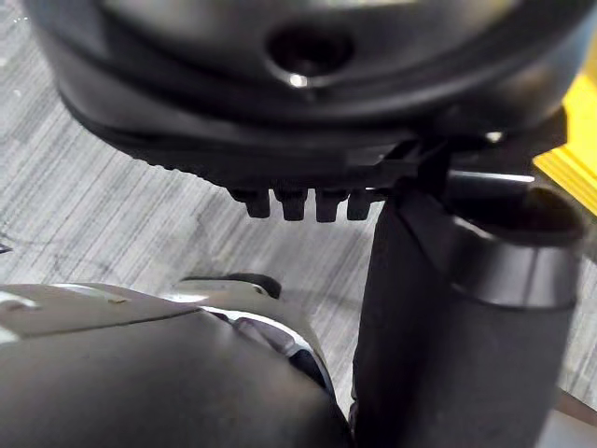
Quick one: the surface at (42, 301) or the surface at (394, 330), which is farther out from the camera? surface at (42, 301)
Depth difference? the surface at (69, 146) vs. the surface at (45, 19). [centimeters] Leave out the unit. 49.6
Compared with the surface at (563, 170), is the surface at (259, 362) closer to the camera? yes
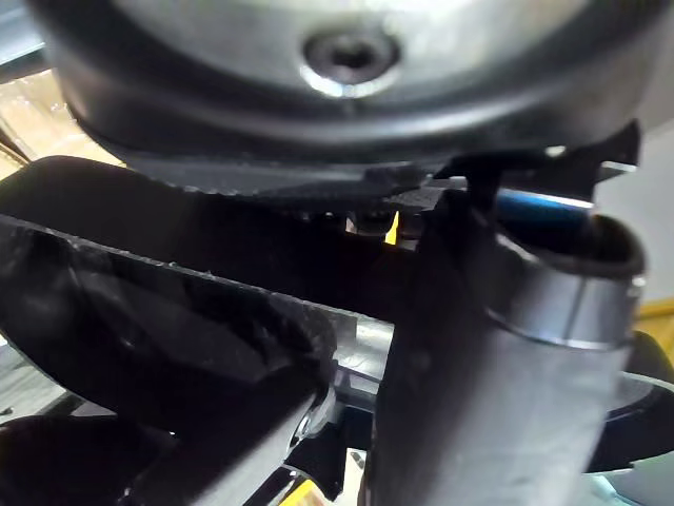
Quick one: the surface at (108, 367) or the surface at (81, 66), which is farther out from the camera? surface at (108, 367)
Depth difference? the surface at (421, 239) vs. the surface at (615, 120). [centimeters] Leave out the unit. 2.6
